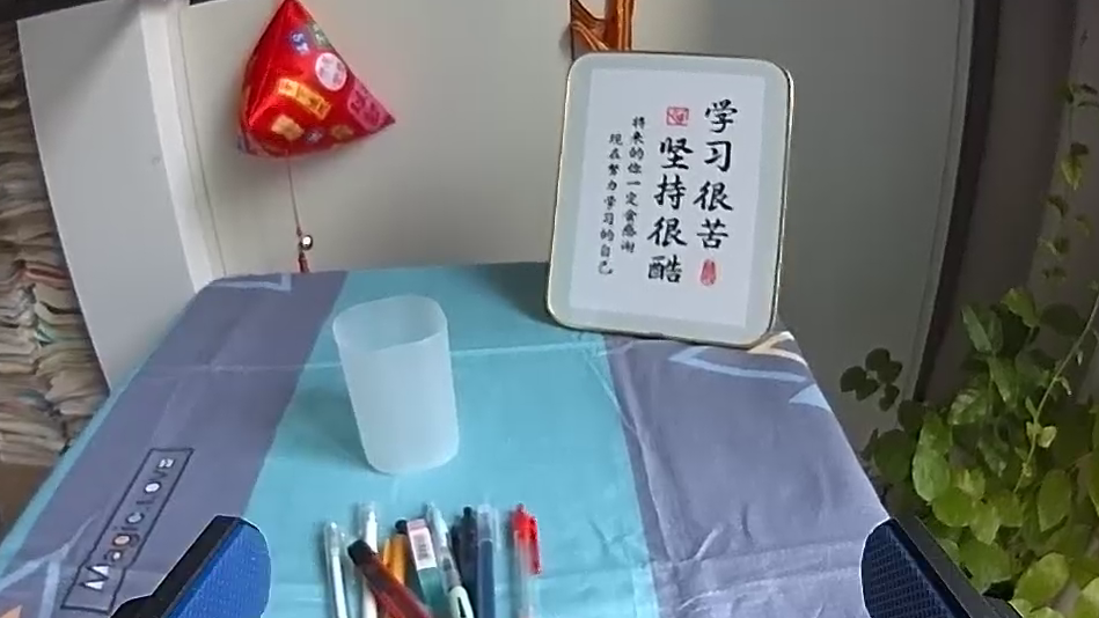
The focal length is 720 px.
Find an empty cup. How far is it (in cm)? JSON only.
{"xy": [395, 387], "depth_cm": 42.2}
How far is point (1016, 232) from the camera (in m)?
0.835
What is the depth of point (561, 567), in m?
0.379
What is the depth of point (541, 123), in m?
0.879
